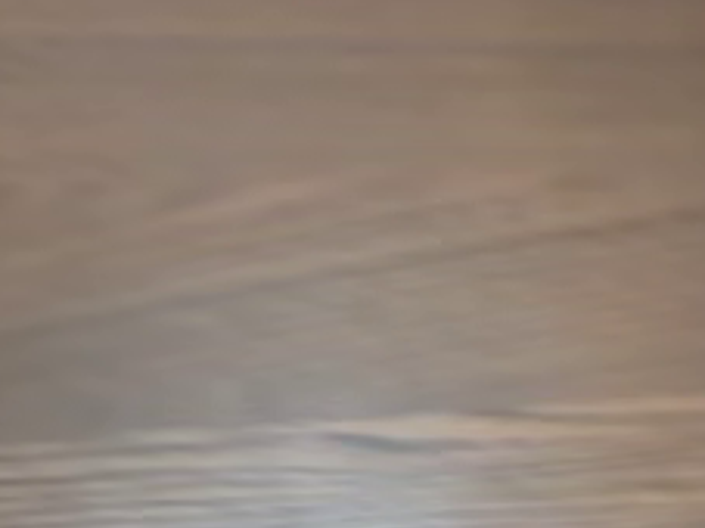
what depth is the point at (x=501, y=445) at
About 39.9 centimeters
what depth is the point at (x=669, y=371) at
About 43.9 centimeters
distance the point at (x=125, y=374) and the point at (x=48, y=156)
About 11.1 centimeters
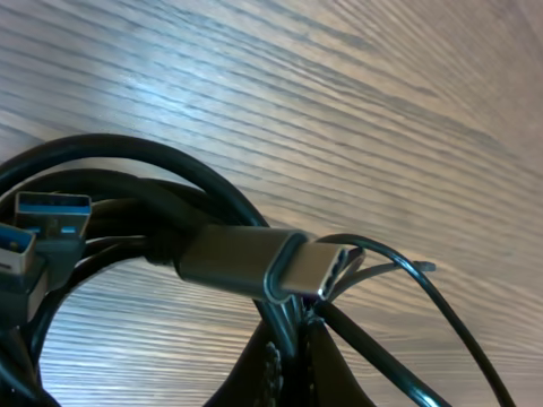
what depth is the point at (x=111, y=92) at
About 18.0 centimeters
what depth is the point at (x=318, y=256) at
About 7.8 centimeters
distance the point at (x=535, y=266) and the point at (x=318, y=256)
About 43.2 centimeters
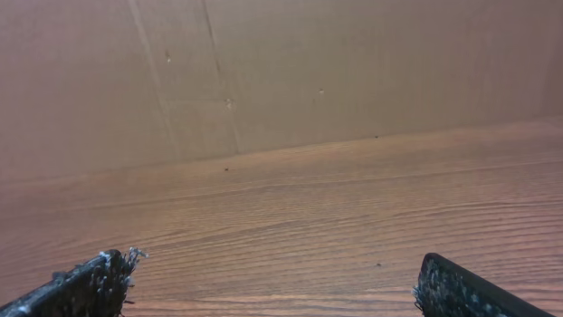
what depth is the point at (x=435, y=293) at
About 8.7 centimeters
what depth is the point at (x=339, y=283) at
About 30.4 centimeters
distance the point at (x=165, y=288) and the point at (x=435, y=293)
About 32.6 centimeters
